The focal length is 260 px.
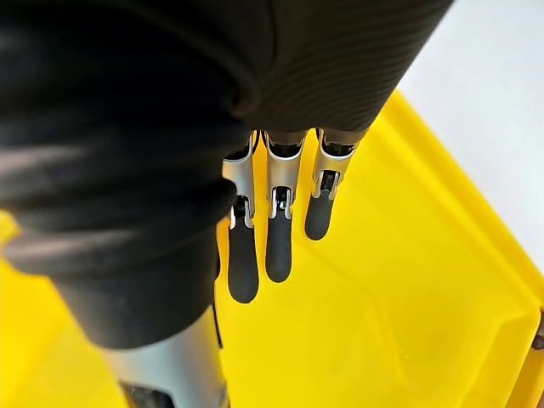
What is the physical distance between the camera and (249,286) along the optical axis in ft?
0.480

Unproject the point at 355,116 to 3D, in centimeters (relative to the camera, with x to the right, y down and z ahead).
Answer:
(2.9, -3.2, 8.3)

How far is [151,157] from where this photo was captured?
0.150ft

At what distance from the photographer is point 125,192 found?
4.6 cm

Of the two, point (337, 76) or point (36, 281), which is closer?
point (337, 76)

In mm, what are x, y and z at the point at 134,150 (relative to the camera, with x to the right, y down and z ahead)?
(-22, -11, 44)

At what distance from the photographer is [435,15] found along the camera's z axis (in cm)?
5.1

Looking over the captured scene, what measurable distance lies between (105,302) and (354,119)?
8.5cm

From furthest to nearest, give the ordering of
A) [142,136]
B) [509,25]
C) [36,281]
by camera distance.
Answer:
[509,25], [36,281], [142,136]

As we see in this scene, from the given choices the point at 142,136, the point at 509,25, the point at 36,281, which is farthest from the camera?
the point at 509,25

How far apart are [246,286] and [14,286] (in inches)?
4.29

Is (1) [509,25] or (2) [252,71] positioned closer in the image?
(2) [252,71]

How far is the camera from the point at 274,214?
0.489 feet

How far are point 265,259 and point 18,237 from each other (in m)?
0.119

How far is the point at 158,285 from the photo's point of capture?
0.179 feet

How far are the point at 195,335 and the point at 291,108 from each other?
0.066m

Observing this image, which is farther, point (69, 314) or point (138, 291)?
point (69, 314)

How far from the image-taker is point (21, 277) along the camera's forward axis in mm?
118

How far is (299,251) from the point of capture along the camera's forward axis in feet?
0.538

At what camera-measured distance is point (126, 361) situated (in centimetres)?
6.0

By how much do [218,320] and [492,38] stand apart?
0.352 m

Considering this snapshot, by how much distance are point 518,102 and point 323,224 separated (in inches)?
10.74

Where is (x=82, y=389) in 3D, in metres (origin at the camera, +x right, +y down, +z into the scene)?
(-0.089, 0.085, 0.125)
